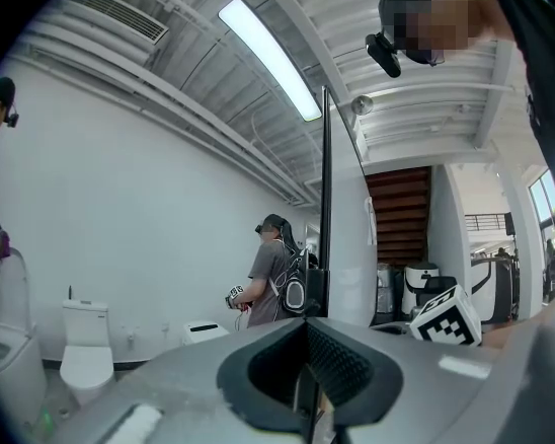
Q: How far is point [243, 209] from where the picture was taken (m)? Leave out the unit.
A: 2.33
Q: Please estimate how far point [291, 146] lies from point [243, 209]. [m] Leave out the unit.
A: 1.16
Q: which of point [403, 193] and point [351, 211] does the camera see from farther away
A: point [403, 193]
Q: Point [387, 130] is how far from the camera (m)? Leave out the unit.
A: 1.47
